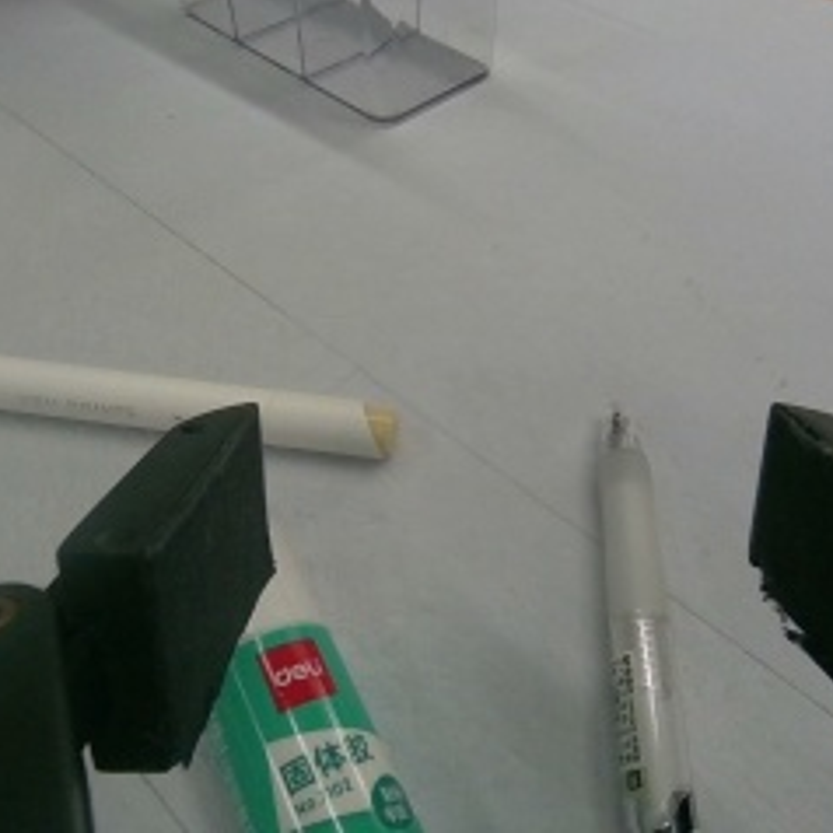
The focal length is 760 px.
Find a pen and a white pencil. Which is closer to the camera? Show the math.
Pen: at (638, 586), depth ≈ 14.8 cm
White pencil: at (78, 397), depth ≈ 17.3 cm
Compare the depths: 14.8 < 17.3
Closer to the camera: pen
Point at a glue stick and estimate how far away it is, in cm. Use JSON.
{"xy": [320, 729], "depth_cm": 11.4}
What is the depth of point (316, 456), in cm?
17.5
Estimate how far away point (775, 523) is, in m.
0.096
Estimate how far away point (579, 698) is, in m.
0.143
